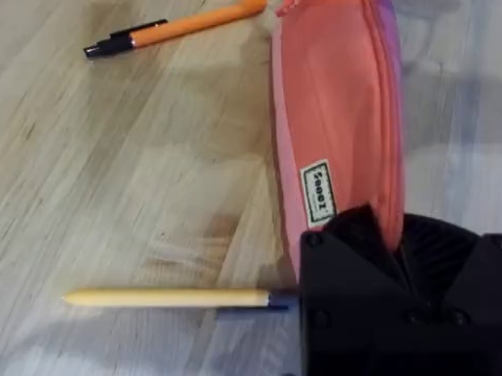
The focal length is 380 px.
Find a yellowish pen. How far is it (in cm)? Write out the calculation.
Pixel: (165, 298)
Opposite edges: (62, 298), (269, 298)
Span in pixels = 269 − 62 = 207 px
Actual span ≈ 11.7 cm
Depth = focal length × actual span / span in pixels = 380 × 11.7 / 207 = 21.5 cm
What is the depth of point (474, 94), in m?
0.338
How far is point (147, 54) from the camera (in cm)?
28.5
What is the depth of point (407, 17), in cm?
35.7
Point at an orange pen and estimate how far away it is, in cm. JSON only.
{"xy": [176, 26], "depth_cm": 28.8}
